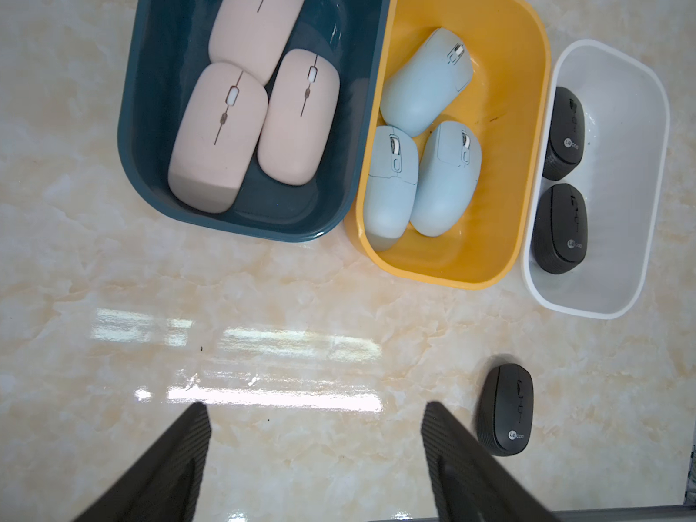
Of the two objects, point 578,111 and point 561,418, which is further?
point 561,418

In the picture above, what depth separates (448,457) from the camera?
8.4cm

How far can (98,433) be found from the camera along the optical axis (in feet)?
0.748

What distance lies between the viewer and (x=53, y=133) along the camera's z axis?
20.5 cm

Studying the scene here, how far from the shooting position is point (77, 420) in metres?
0.222

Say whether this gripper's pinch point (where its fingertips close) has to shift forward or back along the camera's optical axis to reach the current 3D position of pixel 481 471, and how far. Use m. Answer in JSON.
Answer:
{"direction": "back", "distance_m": 0.025}

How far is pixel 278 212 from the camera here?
266 mm

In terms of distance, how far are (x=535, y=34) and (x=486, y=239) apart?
177 mm

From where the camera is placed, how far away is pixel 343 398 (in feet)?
0.993

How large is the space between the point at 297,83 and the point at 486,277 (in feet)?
0.754

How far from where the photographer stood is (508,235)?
11.37 inches

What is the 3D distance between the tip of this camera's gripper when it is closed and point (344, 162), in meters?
0.194

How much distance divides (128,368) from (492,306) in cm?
37.8

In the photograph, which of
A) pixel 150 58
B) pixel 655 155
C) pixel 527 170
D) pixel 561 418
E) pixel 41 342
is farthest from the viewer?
pixel 561 418

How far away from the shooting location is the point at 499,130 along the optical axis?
317 millimetres

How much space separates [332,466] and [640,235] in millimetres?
396

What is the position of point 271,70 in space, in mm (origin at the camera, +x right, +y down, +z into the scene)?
(-66, -153, 241)

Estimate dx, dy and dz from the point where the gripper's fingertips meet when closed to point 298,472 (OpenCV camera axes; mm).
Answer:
(-41, 148, 195)

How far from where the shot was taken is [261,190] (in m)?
0.261

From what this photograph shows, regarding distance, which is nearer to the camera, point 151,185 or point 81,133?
point 151,185

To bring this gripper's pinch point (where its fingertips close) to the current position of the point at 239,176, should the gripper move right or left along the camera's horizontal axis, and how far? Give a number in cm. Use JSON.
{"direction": "left", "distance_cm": 8.0}

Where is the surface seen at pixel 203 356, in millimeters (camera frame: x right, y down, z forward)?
(-131, 81, 254)

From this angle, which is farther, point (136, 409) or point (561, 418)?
point (561, 418)

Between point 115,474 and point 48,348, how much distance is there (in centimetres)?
11.5

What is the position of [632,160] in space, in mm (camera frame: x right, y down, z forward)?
(313, -105, 357)

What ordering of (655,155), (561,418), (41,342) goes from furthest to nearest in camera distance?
1. (561,418)
2. (655,155)
3. (41,342)

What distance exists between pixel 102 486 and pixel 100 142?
0.888 feet
